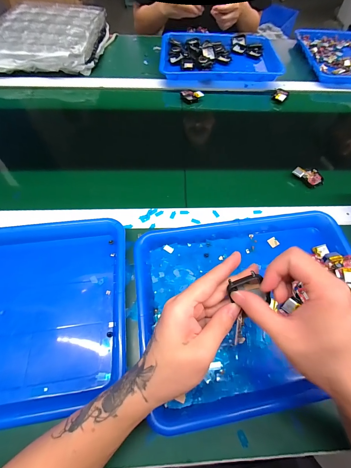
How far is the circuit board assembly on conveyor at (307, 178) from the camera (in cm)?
46.8
